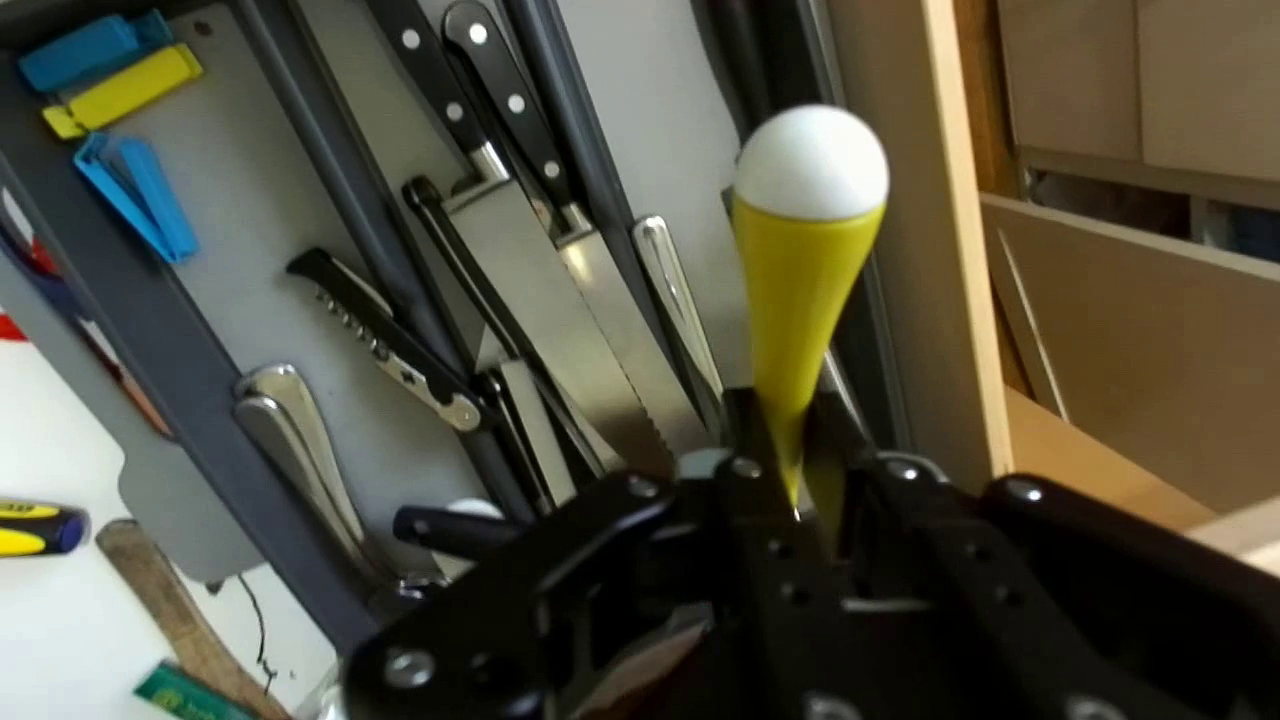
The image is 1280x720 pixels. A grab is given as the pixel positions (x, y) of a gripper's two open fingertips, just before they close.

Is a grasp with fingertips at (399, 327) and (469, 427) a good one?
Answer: No

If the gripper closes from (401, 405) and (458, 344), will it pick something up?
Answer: Yes

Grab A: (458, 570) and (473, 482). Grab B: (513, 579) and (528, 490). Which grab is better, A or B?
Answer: A

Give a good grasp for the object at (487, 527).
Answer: [[444, 569], [463, 479]]

